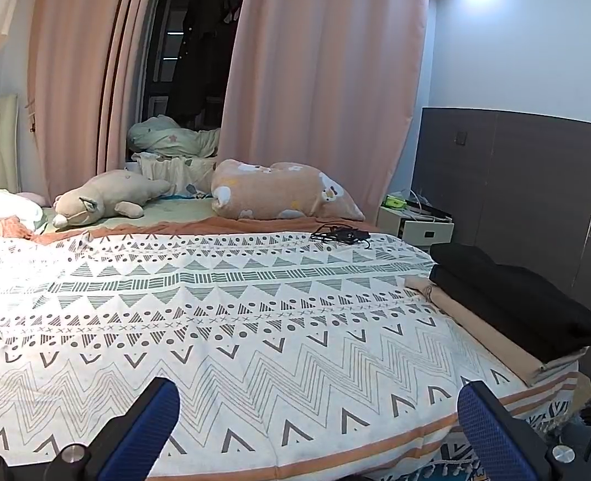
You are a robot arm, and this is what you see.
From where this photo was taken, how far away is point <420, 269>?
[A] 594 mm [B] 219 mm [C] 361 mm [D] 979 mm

[D] 979 mm

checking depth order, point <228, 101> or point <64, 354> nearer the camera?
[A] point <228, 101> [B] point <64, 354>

[B] point <64, 354>

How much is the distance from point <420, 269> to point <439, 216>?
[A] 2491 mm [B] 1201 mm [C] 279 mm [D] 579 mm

[B] 1201 mm

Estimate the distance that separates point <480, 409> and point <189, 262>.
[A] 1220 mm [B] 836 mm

[B] 836 mm

